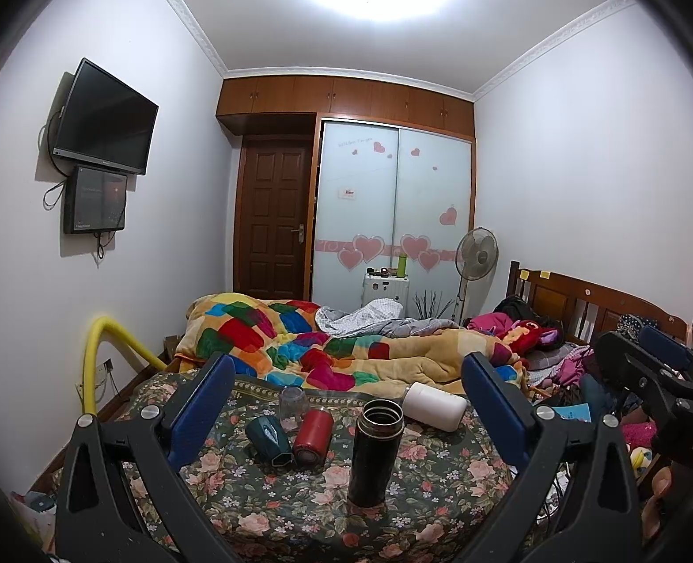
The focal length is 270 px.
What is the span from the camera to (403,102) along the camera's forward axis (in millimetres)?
2148

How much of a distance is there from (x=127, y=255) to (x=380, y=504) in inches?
64.95

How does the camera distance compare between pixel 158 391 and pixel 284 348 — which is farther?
pixel 284 348

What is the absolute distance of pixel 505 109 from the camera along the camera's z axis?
1.66 metres

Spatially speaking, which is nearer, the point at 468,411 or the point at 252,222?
the point at 468,411

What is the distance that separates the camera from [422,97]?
7.036ft

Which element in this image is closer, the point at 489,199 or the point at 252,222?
the point at 489,199

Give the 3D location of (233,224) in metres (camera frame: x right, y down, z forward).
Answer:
(-1.301, -0.654, 2.887)

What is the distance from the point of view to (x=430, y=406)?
512 mm

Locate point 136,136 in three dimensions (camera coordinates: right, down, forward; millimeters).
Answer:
(-1132, -770, 968)

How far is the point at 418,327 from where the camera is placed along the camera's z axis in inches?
43.45

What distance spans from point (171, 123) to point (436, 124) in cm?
229.9

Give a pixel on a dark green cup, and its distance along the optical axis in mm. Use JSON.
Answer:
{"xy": [268, 439], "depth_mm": 410}

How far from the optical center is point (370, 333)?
1.15m

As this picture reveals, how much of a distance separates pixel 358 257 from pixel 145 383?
202.9 cm

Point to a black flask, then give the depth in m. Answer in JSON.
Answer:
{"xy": [375, 452], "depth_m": 0.294}

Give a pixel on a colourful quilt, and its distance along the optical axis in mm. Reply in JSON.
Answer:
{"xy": [312, 346], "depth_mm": 1053}

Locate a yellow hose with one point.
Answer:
(91, 348)

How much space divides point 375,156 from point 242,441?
7.835 ft

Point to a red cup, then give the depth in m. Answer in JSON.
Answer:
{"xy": [312, 435], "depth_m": 0.434}

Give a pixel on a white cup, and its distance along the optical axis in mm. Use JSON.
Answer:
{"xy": [433, 405], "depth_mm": 510}

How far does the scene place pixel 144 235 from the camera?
53.04 inches

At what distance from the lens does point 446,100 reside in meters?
2.16
